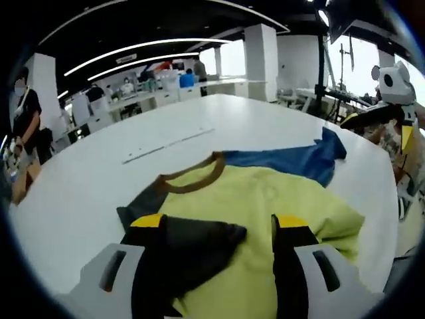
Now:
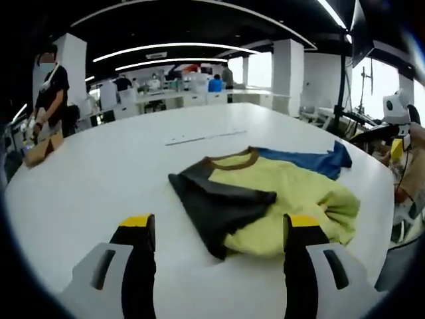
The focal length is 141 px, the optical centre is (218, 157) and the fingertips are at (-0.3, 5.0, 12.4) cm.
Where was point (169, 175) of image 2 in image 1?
[117, 210]
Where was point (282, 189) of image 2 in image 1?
[256, 215]
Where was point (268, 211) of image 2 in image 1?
[235, 257]
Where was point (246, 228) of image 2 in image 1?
[200, 289]
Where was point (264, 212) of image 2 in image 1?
[228, 262]
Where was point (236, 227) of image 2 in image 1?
[183, 290]
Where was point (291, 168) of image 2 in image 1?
[269, 176]
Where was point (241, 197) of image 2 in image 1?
[193, 243]
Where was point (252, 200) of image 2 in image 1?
[209, 244]
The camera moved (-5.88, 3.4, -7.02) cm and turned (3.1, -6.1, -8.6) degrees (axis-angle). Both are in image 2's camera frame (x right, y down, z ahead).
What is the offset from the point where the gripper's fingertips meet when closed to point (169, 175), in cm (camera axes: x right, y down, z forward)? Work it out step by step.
Match in image 1: (117, 210)
Lens distortion: too large to triangulate
Depth ≈ 25.4 cm
Right of the camera ≈ -9.2 cm
Down from the camera ≈ 3.5 cm
From the fingertips = (right, down, depth) - fingertips = (-9.2, 3.5, 25.4) - (-0.3, 5.0, 12.4) = (-8.9, -1.5, 13.0) cm
If I closed now, would that point be between the fingertips? no
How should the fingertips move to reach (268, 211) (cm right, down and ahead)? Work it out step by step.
Match in image 1: (235, 257)
Lens distortion: too large to triangulate
Depth ≈ 18.0 cm
Right of the camera ≈ 7.1 cm
Down from the camera ≈ 7.7 cm
From the fingertips = (right, down, depth) - fingertips = (7.1, 7.7, 18.0) - (-0.3, 5.0, 12.4) = (7.4, 2.7, 5.6) cm
If I closed now, would that point be between the fingertips? no
